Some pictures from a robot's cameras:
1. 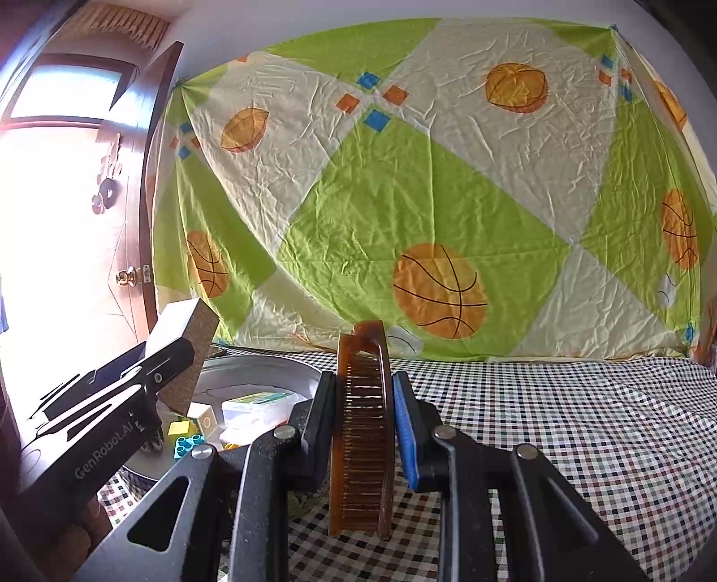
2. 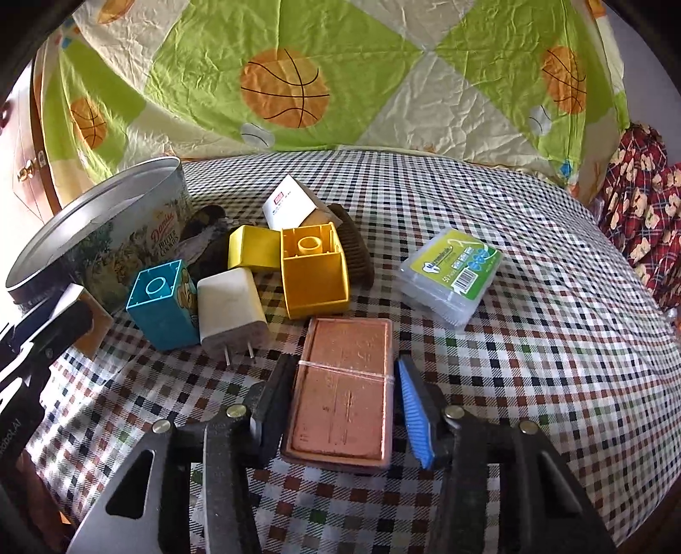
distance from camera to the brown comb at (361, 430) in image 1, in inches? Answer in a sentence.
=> The scene depth at the brown comb at (361, 430) in image 1 is 3.9 inches.
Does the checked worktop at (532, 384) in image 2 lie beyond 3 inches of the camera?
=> yes
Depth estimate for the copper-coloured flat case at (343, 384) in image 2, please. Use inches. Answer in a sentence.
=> From where the picture was taken, the copper-coloured flat case at (343, 384) in image 2 is about 4.0 inches away.
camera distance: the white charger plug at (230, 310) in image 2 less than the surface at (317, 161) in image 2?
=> yes
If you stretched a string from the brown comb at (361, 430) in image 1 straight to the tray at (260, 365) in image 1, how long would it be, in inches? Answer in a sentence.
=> The segment joining the brown comb at (361, 430) in image 1 and the tray at (260, 365) in image 1 has a length of 12.0 inches.
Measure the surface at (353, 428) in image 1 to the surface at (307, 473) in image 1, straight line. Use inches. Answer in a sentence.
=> The distance from the surface at (353, 428) in image 1 to the surface at (307, 473) in image 1 is 1.5 inches.
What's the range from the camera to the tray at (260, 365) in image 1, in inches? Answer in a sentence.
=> The camera sees the tray at (260, 365) in image 1 at a depth of 14.5 inches.
